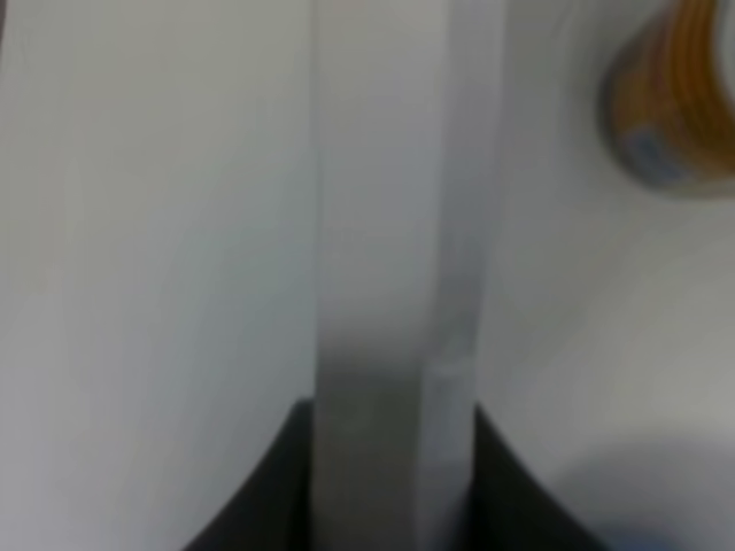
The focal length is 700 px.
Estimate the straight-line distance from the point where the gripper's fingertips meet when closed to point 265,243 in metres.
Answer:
0.13

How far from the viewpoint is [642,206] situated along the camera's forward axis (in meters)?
0.24

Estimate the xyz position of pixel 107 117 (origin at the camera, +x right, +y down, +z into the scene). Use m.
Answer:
(-0.088, -0.053, 0.237)

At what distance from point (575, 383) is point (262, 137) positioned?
5.32 inches

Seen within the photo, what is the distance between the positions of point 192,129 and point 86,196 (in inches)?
1.68

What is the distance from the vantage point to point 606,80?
9.25 inches

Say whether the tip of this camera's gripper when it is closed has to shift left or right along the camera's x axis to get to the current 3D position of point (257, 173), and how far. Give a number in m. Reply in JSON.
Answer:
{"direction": "left", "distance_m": 0.040}

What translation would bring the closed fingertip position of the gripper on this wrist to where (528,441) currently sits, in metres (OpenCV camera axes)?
(0.052, 0.027, 0.122)

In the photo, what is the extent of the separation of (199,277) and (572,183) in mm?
129

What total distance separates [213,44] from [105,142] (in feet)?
0.16

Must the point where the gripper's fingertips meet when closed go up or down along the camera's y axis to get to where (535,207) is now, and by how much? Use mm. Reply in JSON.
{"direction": "up", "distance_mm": 53}

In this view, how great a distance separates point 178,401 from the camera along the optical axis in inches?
9.50

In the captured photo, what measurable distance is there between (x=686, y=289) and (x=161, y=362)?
0.591 ft

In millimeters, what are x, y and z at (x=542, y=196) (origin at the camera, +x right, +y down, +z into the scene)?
(58, -27, 234)

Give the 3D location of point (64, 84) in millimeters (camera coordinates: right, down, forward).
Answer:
(-103, -65, 237)

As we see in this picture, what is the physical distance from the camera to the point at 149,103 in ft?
0.78

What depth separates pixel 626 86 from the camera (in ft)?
0.72

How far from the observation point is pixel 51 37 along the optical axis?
237mm

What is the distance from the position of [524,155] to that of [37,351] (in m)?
0.18

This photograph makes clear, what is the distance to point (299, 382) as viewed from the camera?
9.43 inches

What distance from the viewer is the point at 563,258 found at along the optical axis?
0.23 m

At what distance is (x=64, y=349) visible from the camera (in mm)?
242
